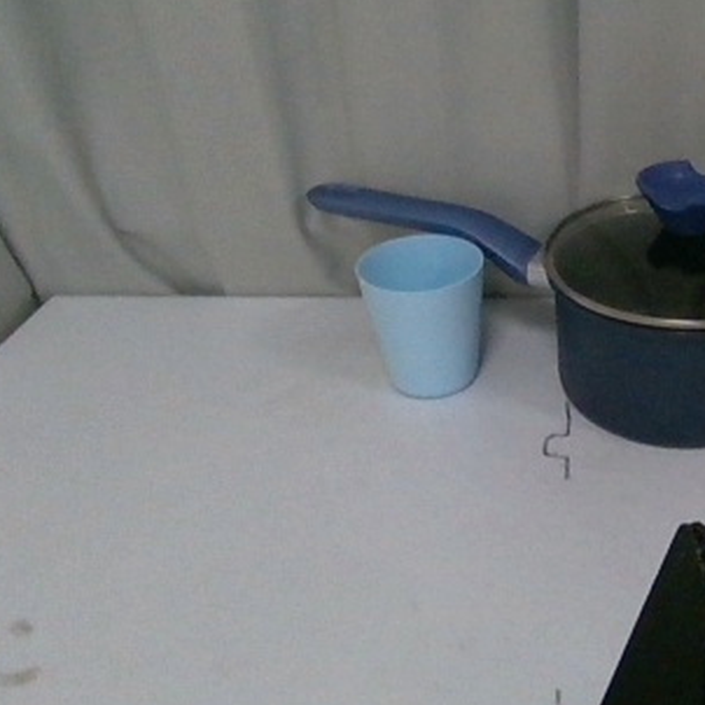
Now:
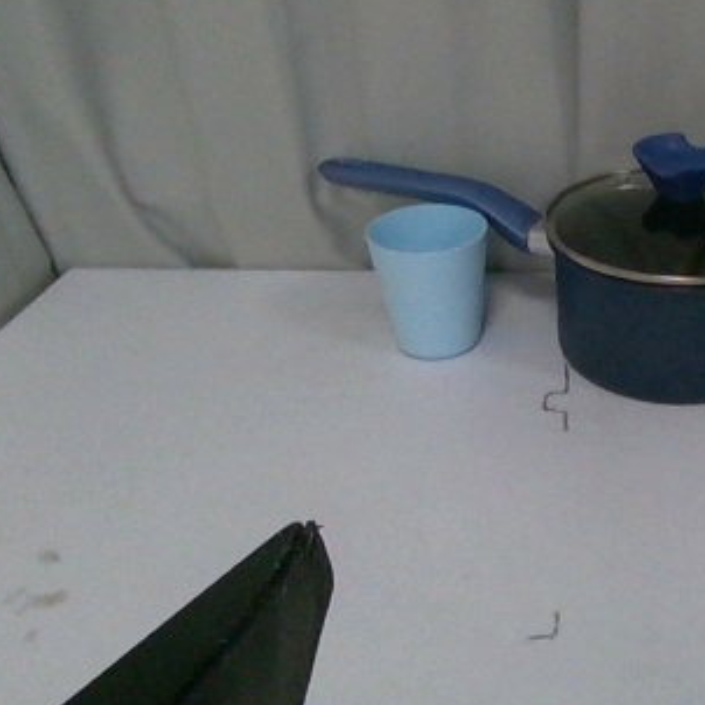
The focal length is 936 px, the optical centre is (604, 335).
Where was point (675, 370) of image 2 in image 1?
[682, 413]
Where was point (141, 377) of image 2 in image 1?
[122, 418]
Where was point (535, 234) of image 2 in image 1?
[534, 267]
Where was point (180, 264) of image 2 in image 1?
[166, 292]
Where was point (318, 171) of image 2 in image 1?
[307, 198]
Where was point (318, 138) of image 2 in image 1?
[306, 161]
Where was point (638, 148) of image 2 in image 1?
[642, 177]
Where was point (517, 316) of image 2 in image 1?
[515, 347]
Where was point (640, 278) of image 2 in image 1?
[645, 322]
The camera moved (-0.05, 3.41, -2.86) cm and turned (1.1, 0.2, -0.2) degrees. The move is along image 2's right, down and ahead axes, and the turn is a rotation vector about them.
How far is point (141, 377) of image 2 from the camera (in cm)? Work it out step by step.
In image 1: (122, 418)
Lens distortion: small
Without the rotation = (122, 418) rotated by (-1.1, -0.2, 0.2) degrees = (117, 435)
Parallax in y = 435 − 377 = 58 px
Pixels from centre = 435 − 335 = 100 px
Depth = (focal length × move down − pixels from centre × move ahead) / parallax = (936 × 3.41 − 100 × (-2.86)) / 58 = (3191.76 − (-286)) / 58 = 3477.76 / 58 = 60.0 cm
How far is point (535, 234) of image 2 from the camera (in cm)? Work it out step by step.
In image 1: (534, 267)
Lens distortion: small
Without the rotation = (534, 267) rotated by (-1.1, -0.2, 0.2) degrees = (531, 285)
Parallax in y = 285 − 234 = 51 px
Pixels from centre = 285 − 335 = -50 px
Depth = (focal length × move down − pixels from centre × move ahead) / parallax = (936 × 3.41 − (-50) × (-2.86)) / 51 = (3191.76 − 143) / 51 = 3048.76 / 51 = 59.8 cm
